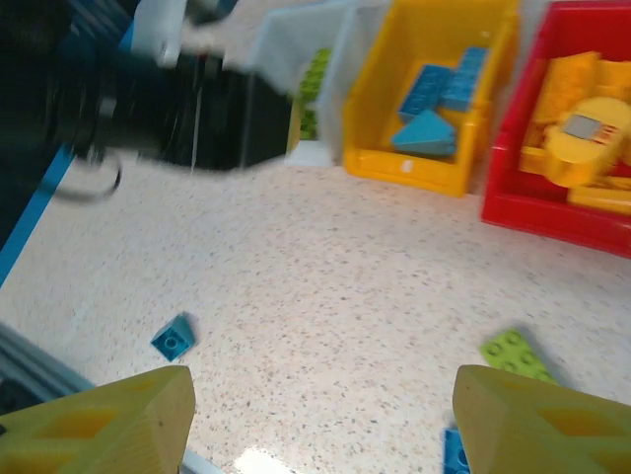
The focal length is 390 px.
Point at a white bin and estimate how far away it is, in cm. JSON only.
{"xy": [345, 27], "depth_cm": 39.5}
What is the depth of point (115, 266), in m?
0.518
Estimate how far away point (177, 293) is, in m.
0.457
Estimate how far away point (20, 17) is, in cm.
15.1
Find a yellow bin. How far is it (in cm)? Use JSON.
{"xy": [424, 32], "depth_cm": 39.6}
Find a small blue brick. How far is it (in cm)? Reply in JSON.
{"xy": [174, 340], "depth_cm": 41.4}
